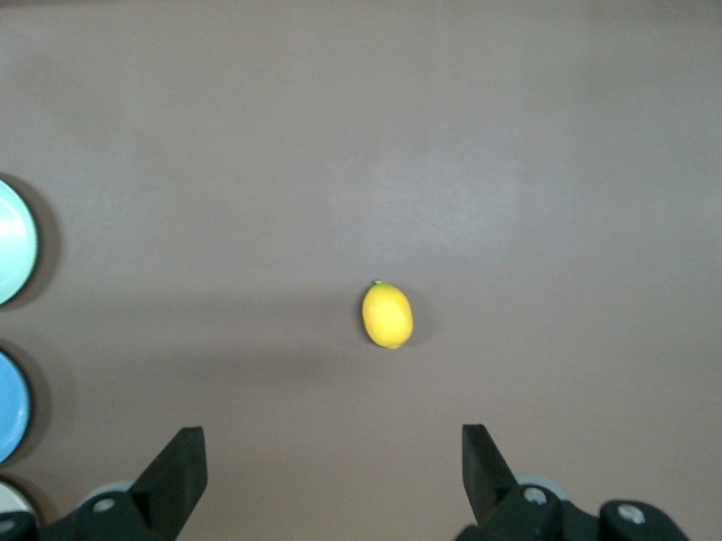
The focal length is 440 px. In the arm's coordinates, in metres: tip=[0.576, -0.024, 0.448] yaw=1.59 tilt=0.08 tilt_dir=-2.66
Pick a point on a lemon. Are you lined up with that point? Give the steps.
Lemon: at (385, 307)
Going straight down, the gripper lands at: (364, 305)
Error right in the picture ≈ 0.026 m
Error up in the picture ≈ 0.000 m
Picture right, in the arm's axes = (cos(yaw), sin(yaw)) = (cos(1.59), sin(1.59)) = (-0.019, 1.000)
Picture up, in the arm's axes = (-sin(yaw), cos(yaw)) = (-1.000, -0.019)
Move = error right × picture right + error up × picture up = 0.026 × (-0.019, 1.000) + 0.000 × (-1.000, -0.019) = (0.000, 0.026) m
Target = tip + move = (0.576, -0.024) + (0.000, 0.026) = (0.576, 0.002) m
Distance to move = √(0.000² + 0.026²) = 0.026 m
Lined up (within 0.02 m)? 0.026 ≥ 0.02, so no
